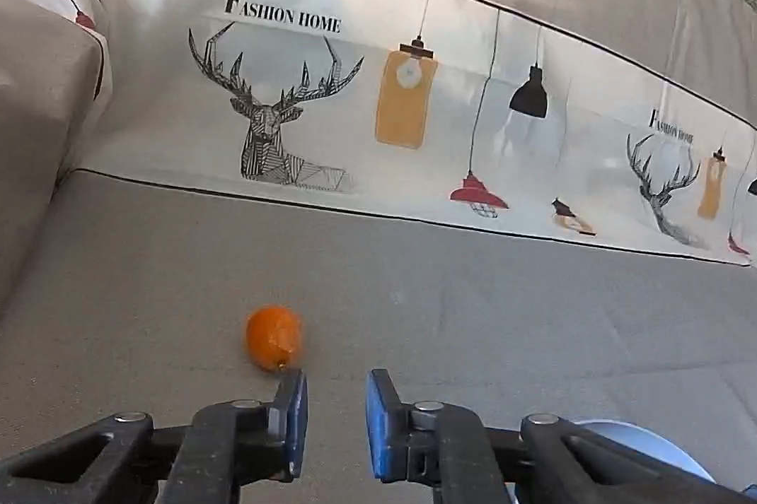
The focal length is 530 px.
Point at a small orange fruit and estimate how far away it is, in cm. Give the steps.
Position in the image: (273, 336)
Edge pixels: (273, 305), (273, 370)
Span in the image = 370 − 305 = 65 px
Physical span ≈ 3.9 cm
Distance = focal length × physical span ÷ span in the image = 530 × 3.9 ÷ 65 = 31.8 cm
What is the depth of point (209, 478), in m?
0.074
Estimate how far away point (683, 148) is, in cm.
70.6
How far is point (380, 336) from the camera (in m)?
0.373
